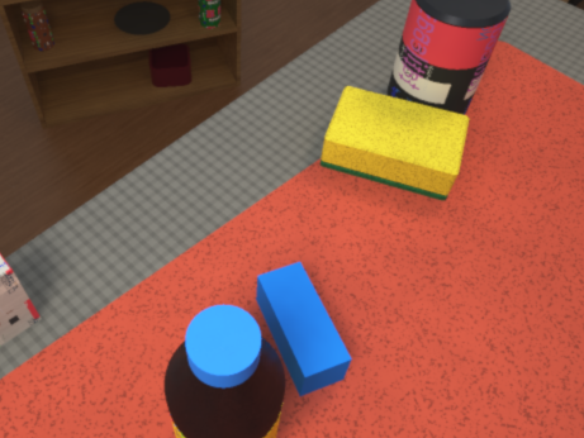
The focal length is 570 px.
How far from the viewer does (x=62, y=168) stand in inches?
65.75

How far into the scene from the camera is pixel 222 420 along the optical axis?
24.0 cm

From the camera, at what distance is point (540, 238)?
45.6 cm

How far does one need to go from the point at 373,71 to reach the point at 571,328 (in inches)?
11.37

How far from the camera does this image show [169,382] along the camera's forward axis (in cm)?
25.4

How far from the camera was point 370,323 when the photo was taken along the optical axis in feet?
1.32

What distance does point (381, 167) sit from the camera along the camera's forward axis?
1.514ft

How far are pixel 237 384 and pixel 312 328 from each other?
13.5 centimetres

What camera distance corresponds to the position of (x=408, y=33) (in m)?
0.47

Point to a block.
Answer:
(302, 328)

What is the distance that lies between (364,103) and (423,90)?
0.05 metres

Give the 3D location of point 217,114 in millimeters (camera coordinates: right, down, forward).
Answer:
(-68, -94, 512)

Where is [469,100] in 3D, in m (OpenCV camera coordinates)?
(0.152, -0.103, 0.508)

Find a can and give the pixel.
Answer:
(449,39)

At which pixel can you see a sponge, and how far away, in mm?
[395,142], 457 mm

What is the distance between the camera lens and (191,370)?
0.756 feet
